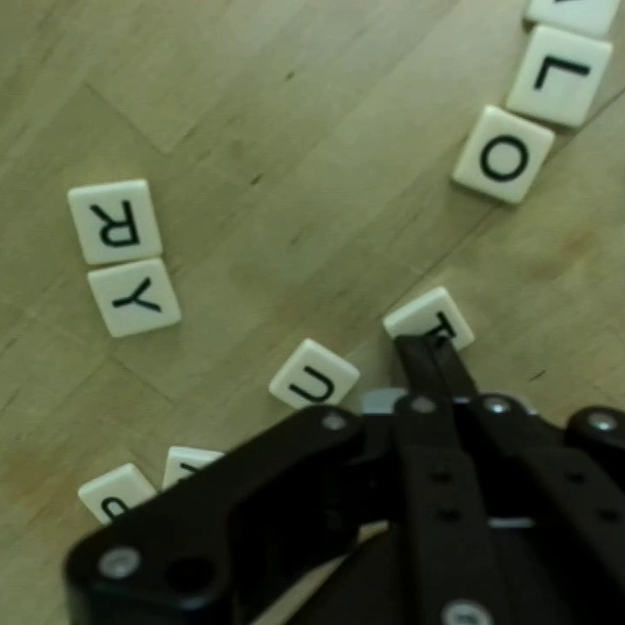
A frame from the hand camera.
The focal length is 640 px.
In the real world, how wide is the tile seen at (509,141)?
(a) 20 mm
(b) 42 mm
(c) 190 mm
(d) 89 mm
(a) 20 mm
